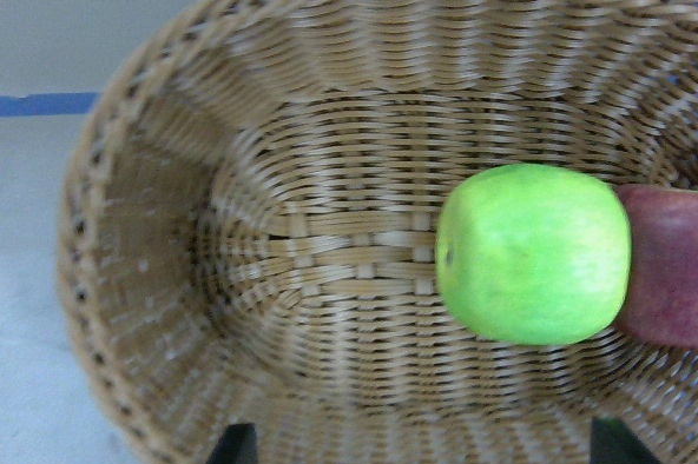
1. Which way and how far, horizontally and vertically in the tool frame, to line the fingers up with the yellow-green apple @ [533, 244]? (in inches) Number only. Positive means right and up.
[1.9, 1.9]
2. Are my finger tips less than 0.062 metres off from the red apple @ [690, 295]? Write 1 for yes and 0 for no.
0
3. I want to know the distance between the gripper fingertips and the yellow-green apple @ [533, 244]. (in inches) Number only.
3.5
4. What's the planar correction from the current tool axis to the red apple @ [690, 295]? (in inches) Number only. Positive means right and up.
[4.7, 1.0]
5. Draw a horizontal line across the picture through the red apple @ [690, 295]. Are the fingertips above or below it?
below
